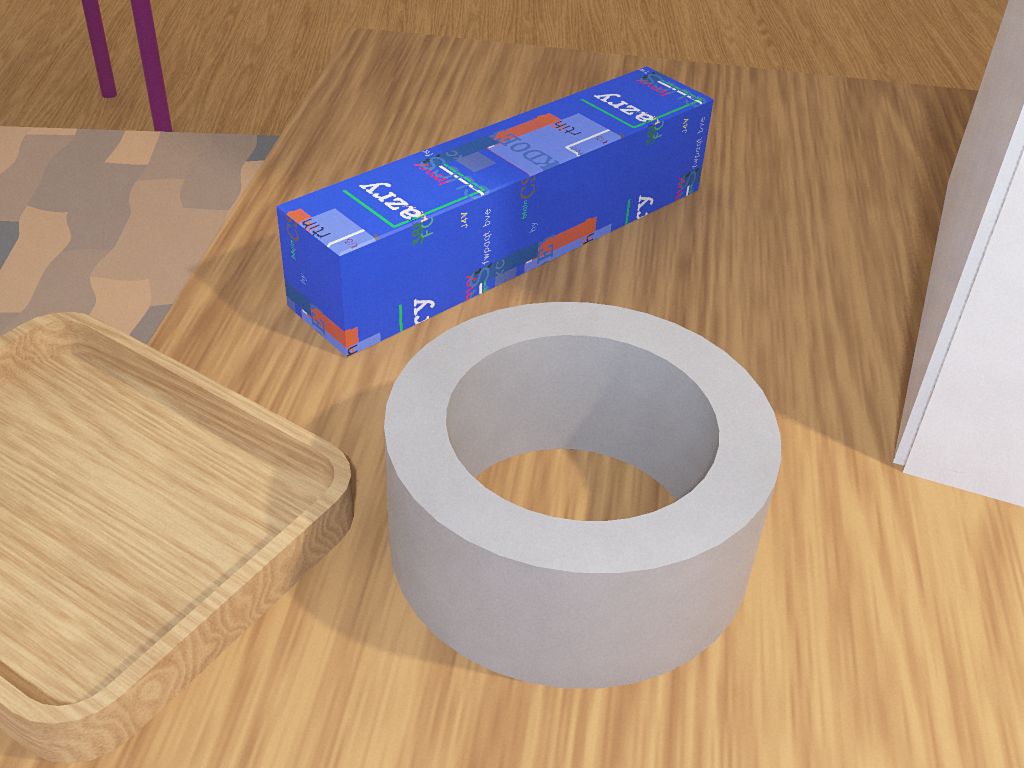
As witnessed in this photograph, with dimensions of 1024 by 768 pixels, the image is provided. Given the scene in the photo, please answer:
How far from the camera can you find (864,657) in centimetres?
31.5

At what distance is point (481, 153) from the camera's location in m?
0.43

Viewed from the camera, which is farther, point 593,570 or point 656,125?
point 656,125

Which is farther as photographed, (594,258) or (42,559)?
(594,258)

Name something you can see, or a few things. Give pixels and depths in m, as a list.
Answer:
- box (488, 206): 0.413 m

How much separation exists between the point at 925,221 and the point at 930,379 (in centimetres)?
16.4

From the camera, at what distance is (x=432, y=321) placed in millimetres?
423

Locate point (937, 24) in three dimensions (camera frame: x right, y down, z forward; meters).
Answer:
(0.952, -0.805, 2.525)

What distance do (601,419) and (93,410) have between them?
0.552 ft

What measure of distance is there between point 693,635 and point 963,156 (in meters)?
0.27

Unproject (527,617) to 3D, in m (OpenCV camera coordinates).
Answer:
(0.004, 0.059, 0.287)

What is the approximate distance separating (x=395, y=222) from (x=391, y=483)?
0.12 m

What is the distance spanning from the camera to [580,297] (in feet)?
1.44

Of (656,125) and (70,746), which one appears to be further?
(656,125)

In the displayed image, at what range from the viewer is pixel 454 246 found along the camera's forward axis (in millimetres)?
412

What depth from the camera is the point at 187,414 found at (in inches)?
14.76

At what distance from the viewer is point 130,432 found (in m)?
0.37

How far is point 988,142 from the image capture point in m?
0.36
